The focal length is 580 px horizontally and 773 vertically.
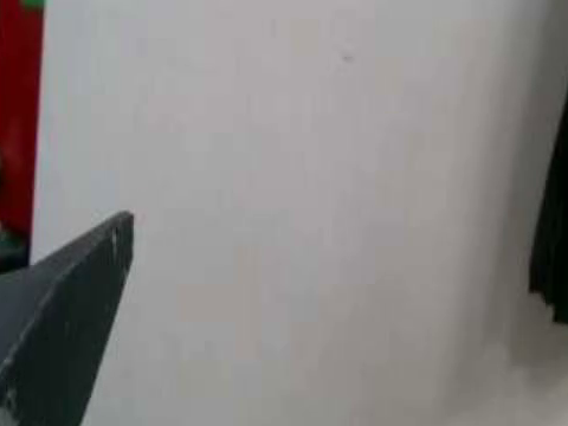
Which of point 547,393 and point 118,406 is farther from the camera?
point 118,406

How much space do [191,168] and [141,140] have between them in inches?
1.97

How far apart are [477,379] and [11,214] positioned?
0.536 m

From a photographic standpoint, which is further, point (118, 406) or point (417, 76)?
point (118, 406)

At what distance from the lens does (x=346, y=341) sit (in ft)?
1.617

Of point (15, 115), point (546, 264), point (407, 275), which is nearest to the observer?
point (546, 264)

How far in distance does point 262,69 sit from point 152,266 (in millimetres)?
168

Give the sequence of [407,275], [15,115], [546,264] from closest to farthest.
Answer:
[546,264] < [407,275] < [15,115]

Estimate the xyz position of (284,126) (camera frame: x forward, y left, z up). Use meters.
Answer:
(0.487, -0.002, 0.054)

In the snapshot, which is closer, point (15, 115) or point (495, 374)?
point (495, 374)

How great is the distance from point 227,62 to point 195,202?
0.096 metres

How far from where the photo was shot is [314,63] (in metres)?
0.475

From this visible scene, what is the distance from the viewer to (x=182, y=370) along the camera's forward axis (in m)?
0.536

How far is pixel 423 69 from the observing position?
0.453m

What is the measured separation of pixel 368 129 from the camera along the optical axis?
0.469 metres

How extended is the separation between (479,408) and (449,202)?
0.132m

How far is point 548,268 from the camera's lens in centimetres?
39.0

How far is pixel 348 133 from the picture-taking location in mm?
474

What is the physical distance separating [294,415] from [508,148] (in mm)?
249

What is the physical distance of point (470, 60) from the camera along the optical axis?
0.443 metres

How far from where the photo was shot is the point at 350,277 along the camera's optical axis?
0.486m

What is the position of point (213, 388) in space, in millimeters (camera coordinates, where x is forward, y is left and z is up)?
(530, 62, -120)

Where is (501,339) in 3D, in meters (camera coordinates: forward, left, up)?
(0.460, -0.177, -0.077)
